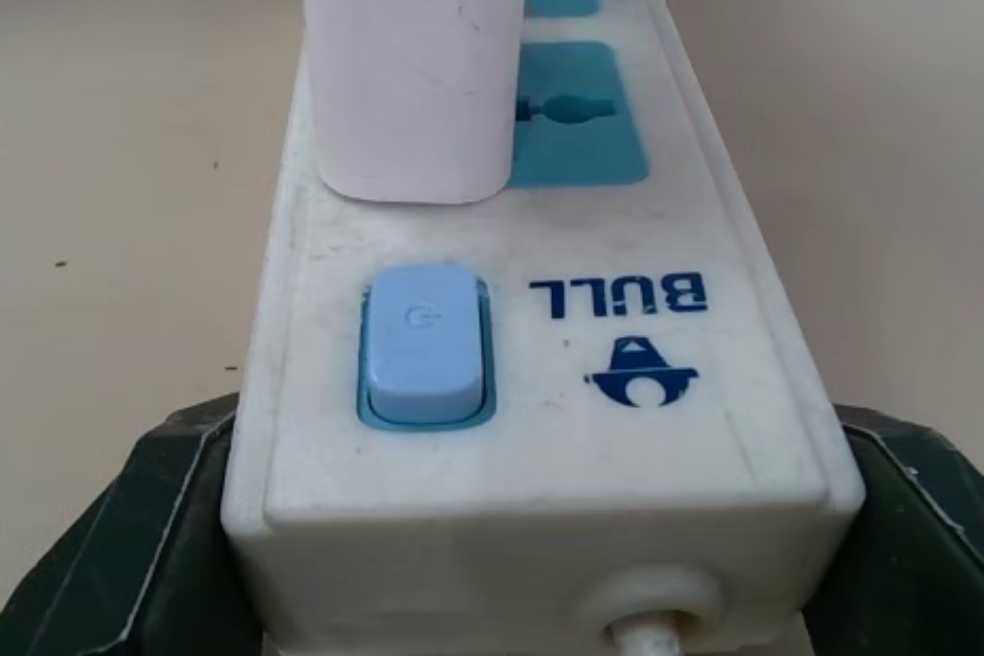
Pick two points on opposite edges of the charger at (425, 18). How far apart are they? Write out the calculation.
Actual span ≈ 2.2 cm
Edge pixels: (306, 18), (522, 18)
Apparent span = 522 - 306 = 216 px
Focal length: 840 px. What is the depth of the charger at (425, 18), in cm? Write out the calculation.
Depth = focal length · actual span / apparent span = 840 · 2.2 / 216 = 8.6 cm
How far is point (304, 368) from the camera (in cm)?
7.9
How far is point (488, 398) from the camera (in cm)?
7.6
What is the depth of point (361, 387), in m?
0.077
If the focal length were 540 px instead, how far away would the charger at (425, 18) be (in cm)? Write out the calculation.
Depth = focal length · actual span / apparent span = 540 · 2.2 / 216 = 5.5 cm
